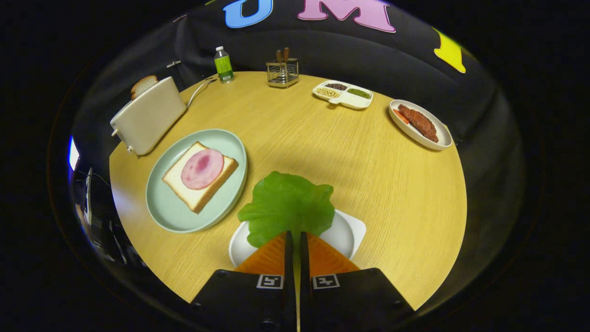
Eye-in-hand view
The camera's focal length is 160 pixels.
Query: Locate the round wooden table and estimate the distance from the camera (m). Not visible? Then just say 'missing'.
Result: column 370, row 167, 0.24 m
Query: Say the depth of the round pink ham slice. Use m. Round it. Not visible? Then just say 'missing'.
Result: 0.22 m
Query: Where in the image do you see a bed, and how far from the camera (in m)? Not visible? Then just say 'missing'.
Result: missing
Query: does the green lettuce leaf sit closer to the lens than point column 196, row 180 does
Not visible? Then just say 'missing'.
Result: yes
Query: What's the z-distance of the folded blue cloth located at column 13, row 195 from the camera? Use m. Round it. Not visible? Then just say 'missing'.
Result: missing
